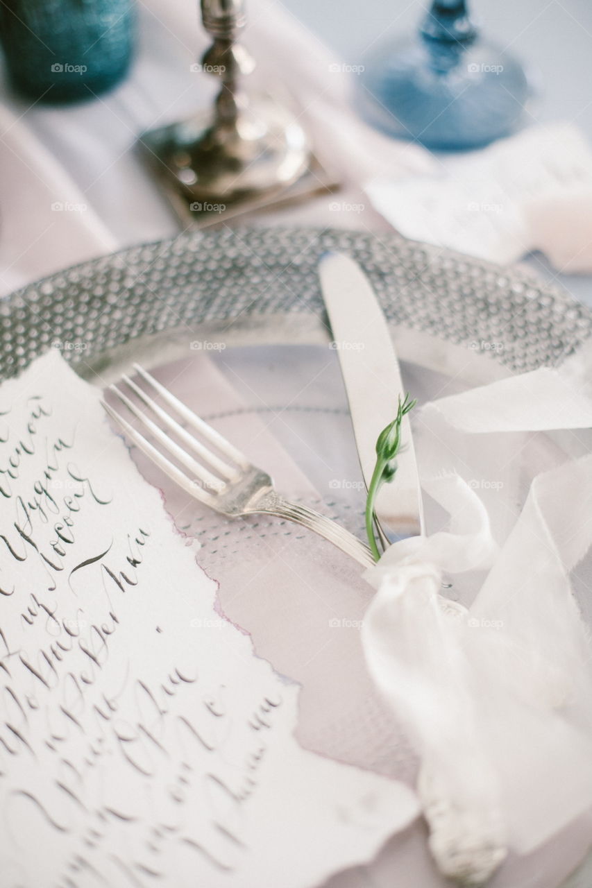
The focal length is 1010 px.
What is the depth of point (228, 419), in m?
0.34
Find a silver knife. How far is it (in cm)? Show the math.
Location: (373, 388)
Endpoints: (338, 255), (407, 535)
Apparent size = sqrt((407 - 338)^2 + (535 - 255)^2) = 288 px
Physical size: about 9.4 cm
Distance from the camera = focal length * physical size / apparent size = 1010 * 9.4 / 288 = 33.0 cm
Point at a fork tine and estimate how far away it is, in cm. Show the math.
Location: (170, 443)
Endpoints: (110, 386), (218, 489)
Apparent size = sqrt((218 - 110)^2 + (489 - 386)^2) = 149 px
Physical size: about 4.7 cm
Distance from the camera = focal length * physical size / apparent size = 1010 * 4.7 / 149 = 31.9 cm
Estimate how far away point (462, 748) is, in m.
0.26
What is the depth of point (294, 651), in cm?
28.7
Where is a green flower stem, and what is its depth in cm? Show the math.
Location: (385, 467)
Endpoints: (374, 560), (406, 394)
Apparent size = sqrt((406 - 374)^2 + (560 - 394)^2) = 169 px
Physical size: about 5.1 cm
Distance from the camera = focal length * physical size / apparent size = 1010 * 5.1 / 169 = 30.5 cm
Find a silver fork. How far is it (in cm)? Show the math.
Location: (216, 465)
Endpoints: (110, 388), (366, 567)
Apparent size = sqrt((366 - 110)^2 + (567 - 388)^2) = 312 px
Physical size: about 9.8 cm
Distance from the camera = focal length * physical size / apparent size = 1010 * 9.8 / 312 = 31.7 cm
